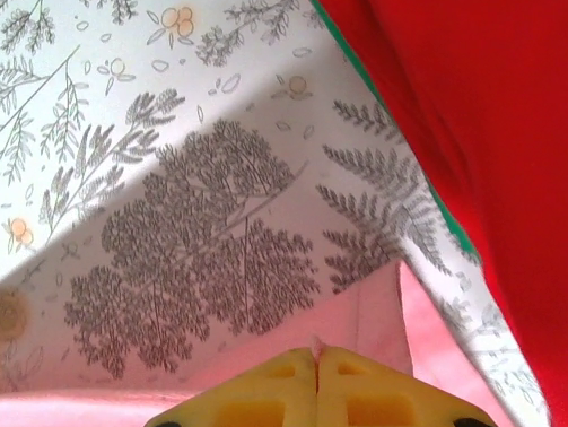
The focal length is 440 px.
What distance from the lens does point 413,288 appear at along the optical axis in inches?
7.48

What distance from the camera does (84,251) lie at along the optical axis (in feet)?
0.787

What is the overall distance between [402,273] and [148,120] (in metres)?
0.142

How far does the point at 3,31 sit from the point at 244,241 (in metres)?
0.174

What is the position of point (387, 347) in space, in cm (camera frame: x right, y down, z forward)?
(4.0, 5.2, 17.0)

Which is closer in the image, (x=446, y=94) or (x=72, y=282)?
(x=446, y=94)

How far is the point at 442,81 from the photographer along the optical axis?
89 mm

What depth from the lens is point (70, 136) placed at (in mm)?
235

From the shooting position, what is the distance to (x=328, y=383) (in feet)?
0.244

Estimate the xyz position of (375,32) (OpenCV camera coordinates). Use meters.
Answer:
(0.023, -0.046, 0.109)

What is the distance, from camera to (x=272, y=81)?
0.200 meters

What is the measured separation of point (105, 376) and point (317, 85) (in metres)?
0.189

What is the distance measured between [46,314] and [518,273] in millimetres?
247

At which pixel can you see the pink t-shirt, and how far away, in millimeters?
(375, 321), 181 millimeters

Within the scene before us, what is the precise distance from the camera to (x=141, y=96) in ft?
0.722

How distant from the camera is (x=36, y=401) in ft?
0.810

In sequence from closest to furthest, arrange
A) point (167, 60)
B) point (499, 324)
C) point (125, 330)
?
point (499, 324) < point (167, 60) < point (125, 330)

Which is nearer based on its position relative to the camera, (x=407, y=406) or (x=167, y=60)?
(x=407, y=406)
